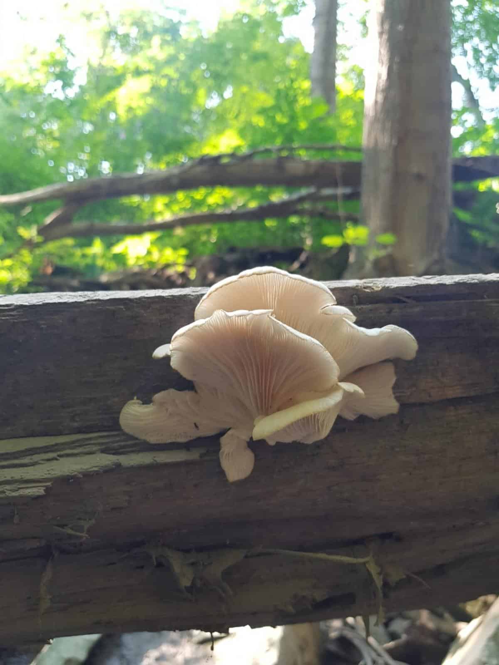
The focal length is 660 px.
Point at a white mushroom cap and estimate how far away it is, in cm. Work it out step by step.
Position in the image: (309, 316)
Edges: (219, 282), (412, 356)
Size in pixels = sqrt((412 - 219)^2 + (356 - 282)^2) = 207 px
Physical size ≈ 9.8 cm
Distance = focal length * physical size / size in pixels = 660 * 9.8 / 207 = 31.2 cm
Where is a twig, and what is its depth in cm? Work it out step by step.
Position in the image: (311, 556)
Edges: (249, 552), (368, 560)
Size in pixels = sqrt((368 - 249)^2 + (560 - 552)^2) = 119 px
Physical size ≈ 6.4 cm
Distance = focal length * physical size / size in pixels = 660 * 6.4 / 119 = 35.5 cm
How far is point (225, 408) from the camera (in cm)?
32.3
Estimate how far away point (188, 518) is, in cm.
34.4
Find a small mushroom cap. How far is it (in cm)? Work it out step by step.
Position in the image: (252, 359)
Edges: (171, 343), (337, 376)
Size in pixels = sqrt((337 - 171)^2 + (376 - 343)^2) = 169 px
Physical size ≈ 7.6 cm
Distance = focal length * physical size / size in pixels = 660 * 7.6 / 169 = 29.7 cm
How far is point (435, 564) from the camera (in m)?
0.382
